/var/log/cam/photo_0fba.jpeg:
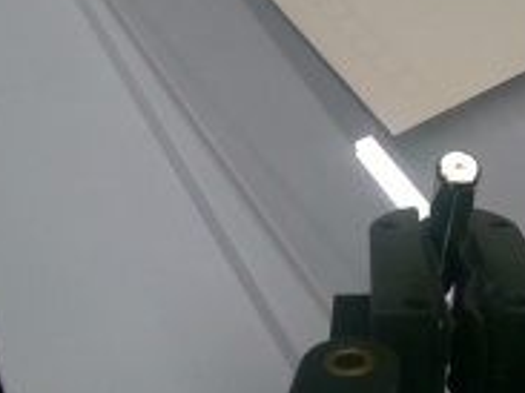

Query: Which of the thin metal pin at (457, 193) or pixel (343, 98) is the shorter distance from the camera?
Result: The thin metal pin at (457, 193).
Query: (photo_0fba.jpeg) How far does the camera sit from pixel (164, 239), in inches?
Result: 6.9 in.
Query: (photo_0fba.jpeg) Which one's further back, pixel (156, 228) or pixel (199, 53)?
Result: Pixel (199, 53).
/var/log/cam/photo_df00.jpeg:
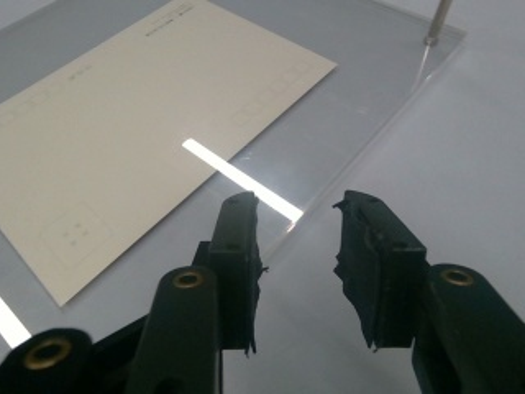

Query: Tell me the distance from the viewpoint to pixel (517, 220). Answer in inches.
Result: 6.0 in.
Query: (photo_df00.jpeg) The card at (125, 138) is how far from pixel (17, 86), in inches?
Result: 3.5 in.
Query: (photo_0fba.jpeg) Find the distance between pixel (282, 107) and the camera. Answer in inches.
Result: 7.8 in.
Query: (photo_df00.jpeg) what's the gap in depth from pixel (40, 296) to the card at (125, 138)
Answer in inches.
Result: 1.7 in.
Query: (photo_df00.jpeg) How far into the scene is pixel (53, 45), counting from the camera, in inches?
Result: 9.4 in.
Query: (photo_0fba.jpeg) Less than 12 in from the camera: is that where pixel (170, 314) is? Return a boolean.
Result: True
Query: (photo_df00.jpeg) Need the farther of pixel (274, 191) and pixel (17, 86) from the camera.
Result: Pixel (17, 86).
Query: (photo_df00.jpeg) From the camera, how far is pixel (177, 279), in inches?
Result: 2.7 in.
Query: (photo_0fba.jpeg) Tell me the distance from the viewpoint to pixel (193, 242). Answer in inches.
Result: 6.9 in.
